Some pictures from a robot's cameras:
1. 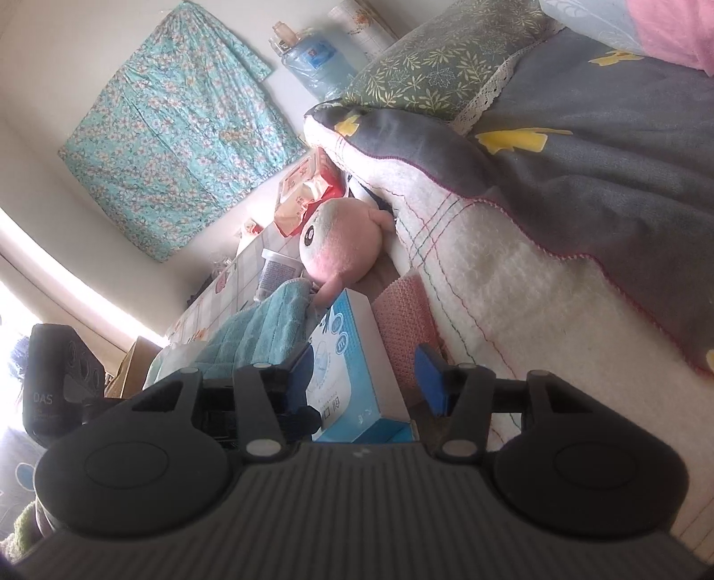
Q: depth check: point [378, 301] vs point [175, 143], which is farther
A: point [175, 143]
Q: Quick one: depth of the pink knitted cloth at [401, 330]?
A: 7.8in
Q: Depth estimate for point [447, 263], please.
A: 7.8in
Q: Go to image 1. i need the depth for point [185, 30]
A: 49.2in
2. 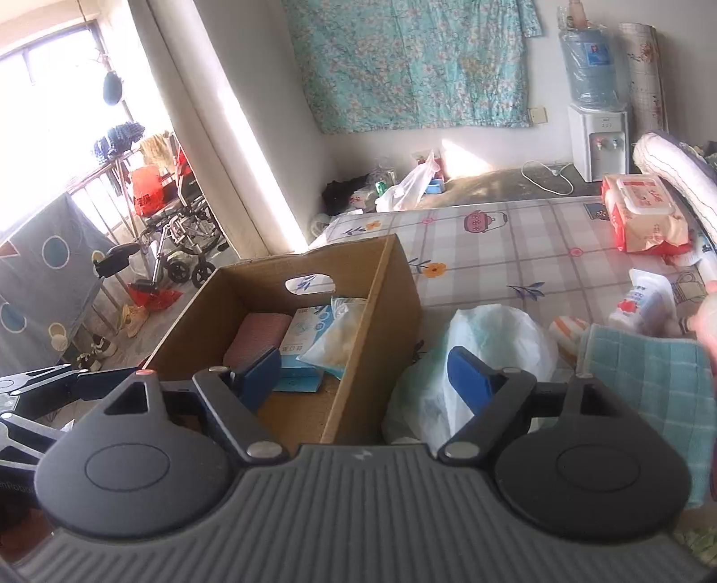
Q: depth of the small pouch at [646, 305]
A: 9.8in
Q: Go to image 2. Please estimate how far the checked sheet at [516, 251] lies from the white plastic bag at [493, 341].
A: 11.1in
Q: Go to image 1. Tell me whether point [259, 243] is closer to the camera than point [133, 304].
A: yep
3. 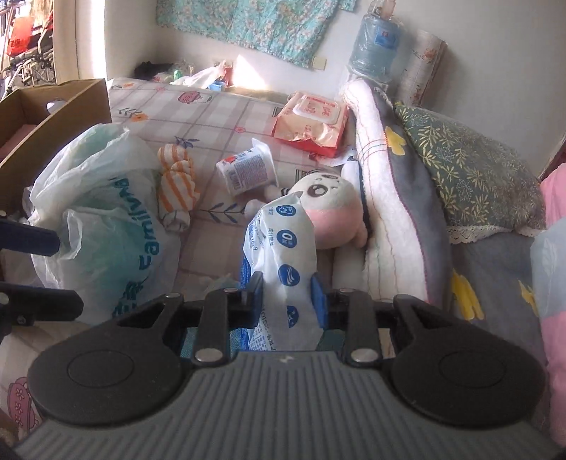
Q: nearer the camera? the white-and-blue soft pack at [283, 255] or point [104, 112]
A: the white-and-blue soft pack at [283, 255]
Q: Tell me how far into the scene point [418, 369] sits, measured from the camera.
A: 1.9in
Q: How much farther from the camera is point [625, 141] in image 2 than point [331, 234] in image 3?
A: 34.8in
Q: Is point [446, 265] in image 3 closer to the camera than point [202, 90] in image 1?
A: yep
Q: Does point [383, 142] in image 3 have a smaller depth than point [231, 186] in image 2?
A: yep
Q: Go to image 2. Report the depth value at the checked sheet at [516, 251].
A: 18.5in
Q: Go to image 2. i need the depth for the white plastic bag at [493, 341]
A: 9.3in
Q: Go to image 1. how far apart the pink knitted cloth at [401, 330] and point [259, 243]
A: 20.2in
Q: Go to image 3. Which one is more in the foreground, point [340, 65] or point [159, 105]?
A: point [159, 105]
